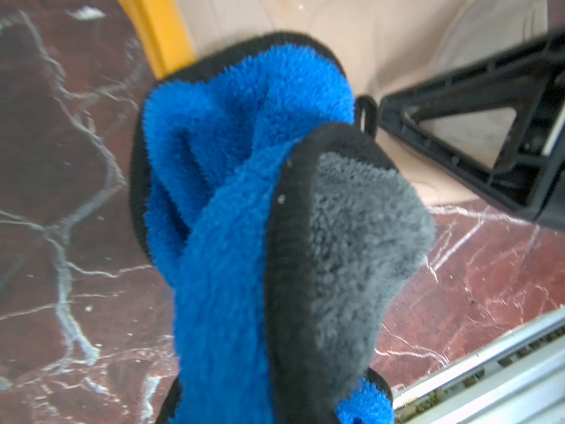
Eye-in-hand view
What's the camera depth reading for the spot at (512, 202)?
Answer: 9.3cm.
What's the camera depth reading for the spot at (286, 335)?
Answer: 3.9cm.
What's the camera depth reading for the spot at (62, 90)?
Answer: 12.9cm.
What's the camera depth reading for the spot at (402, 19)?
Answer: 15.5cm.
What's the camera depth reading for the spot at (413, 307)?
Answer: 18.3cm.
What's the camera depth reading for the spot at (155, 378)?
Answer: 15.7cm.
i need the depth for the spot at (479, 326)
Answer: 19.6cm.
